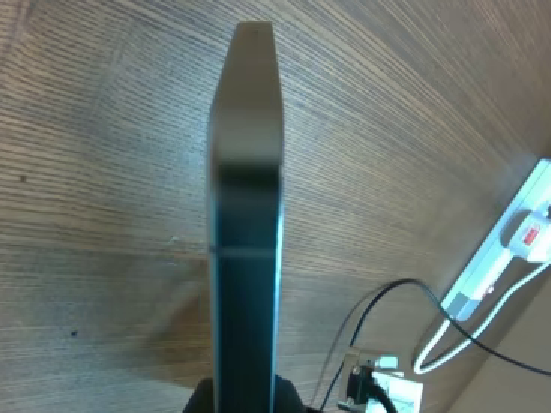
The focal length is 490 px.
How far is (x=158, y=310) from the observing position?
27.3 centimetres

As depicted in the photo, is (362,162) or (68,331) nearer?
(68,331)

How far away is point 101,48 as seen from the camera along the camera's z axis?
0.606 ft

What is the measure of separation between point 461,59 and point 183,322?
0.26m

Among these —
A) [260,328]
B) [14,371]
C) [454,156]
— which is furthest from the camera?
[454,156]

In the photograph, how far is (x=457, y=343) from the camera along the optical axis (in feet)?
2.35

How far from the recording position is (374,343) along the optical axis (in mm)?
511

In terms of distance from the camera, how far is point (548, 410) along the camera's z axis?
2.809 feet

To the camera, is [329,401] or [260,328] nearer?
[260,328]

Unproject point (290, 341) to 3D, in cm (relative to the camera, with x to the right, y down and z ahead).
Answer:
(1.2, 11.0, 39.1)

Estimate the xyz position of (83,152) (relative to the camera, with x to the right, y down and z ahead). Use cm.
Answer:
(-8.0, -2.2, 19.9)

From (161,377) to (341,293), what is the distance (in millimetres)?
169

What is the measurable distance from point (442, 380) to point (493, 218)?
353 millimetres

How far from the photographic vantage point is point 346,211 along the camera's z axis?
34.9cm

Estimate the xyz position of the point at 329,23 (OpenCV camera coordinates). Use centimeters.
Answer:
(2.7, -9.3, 25.4)

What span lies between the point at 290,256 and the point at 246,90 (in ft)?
0.90

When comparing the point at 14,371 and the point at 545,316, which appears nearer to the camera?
the point at 14,371

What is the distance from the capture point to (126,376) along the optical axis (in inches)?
11.16

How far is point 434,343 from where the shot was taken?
0.62 m

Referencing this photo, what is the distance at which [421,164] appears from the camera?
1.267ft

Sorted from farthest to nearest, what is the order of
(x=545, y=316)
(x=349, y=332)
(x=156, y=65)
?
(x=545, y=316) → (x=349, y=332) → (x=156, y=65)

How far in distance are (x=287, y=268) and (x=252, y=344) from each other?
276 millimetres

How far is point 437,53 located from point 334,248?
0.490ft
